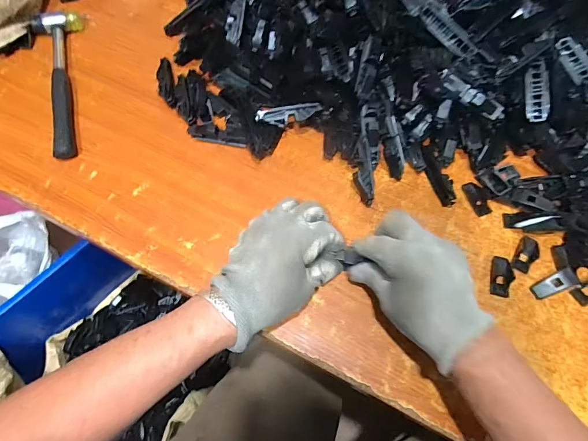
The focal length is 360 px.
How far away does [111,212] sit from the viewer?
0.386m

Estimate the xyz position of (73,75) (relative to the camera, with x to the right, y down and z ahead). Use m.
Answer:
(-0.289, -0.190, 0.467)

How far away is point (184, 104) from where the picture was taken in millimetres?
439

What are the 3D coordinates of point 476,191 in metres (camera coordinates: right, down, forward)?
(0.209, -0.033, 0.407)

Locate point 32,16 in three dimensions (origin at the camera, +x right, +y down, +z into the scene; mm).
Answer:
(-355, -277, 484)

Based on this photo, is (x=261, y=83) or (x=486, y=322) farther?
(x=261, y=83)

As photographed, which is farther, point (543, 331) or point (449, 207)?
point (449, 207)

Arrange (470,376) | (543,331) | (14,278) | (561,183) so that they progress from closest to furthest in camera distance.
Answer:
1. (470,376)
2. (543,331)
3. (561,183)
4. (14,278)

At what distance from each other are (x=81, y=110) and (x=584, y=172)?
589mm

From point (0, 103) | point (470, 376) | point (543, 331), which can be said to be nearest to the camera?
point (470, 376)

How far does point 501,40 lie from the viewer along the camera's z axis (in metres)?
0.401

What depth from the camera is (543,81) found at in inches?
15.62

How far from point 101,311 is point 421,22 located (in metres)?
0.812

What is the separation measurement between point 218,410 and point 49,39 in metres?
0.531

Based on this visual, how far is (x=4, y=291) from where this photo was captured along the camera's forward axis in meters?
0.753

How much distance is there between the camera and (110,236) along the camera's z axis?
0.375 meters

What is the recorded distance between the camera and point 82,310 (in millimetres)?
798

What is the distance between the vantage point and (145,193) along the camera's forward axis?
39.8 centimetres

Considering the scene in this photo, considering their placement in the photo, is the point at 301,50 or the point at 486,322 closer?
the point at 486,322

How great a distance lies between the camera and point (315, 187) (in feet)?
1.349

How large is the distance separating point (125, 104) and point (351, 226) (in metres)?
0.321

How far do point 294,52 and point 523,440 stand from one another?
16.46 inches

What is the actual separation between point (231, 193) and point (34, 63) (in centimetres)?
33.5
